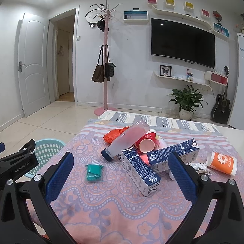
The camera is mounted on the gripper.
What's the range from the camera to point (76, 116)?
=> Around 1.61 m
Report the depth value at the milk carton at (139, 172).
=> Around 0.23 m
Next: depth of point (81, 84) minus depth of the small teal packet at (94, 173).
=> Around 1.63 m
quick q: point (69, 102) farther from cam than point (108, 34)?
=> Yep
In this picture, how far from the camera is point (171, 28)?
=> Around 1.15 m
